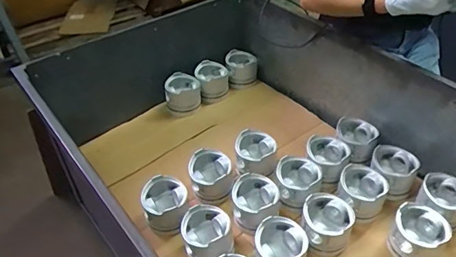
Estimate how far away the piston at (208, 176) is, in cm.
98.3
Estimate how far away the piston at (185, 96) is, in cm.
121.4
